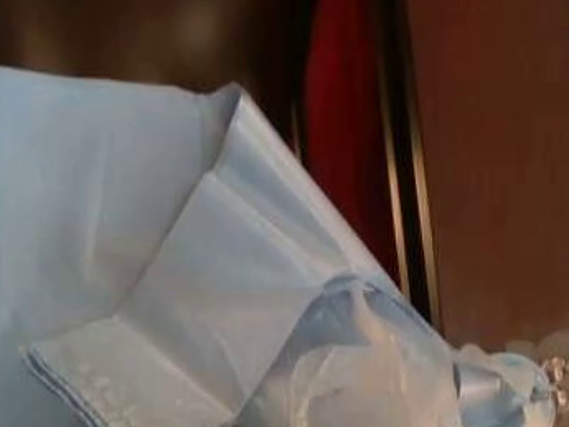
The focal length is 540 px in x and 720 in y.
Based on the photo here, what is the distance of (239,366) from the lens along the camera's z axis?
0.243 m

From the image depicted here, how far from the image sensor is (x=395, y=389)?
0.259m

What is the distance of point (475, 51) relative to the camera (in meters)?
0.326

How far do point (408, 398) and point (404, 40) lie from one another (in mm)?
163

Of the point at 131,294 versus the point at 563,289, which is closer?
the point at 131,294

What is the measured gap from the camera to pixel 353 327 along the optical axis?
0.264m

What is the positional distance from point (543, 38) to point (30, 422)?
33.2cm

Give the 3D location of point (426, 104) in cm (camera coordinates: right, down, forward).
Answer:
(8.4, -4.8, 31.5)

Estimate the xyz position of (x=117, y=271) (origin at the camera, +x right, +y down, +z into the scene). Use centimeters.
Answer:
(-8.3, 2.2, 27.6)

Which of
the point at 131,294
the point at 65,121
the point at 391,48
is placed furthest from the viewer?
the point at 391,48

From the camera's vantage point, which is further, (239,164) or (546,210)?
(546,210)

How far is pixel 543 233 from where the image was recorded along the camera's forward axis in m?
0.309

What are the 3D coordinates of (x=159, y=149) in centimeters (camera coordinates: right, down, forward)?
(-6.5, -2.5, 29.2)

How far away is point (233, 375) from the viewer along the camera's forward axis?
0.241 meters

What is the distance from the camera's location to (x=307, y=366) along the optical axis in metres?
0.252

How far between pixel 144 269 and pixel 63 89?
0.278 ft

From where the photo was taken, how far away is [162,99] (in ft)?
0.993

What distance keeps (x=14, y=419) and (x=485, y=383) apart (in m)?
0.230

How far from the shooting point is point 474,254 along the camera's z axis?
0.989ft

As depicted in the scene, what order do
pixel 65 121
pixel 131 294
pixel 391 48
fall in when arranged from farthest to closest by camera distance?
pixel 391 48 > pixel 65 121 > pixel 131 294

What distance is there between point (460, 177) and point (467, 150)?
0.013 meters

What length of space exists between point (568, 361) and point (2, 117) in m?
0.321
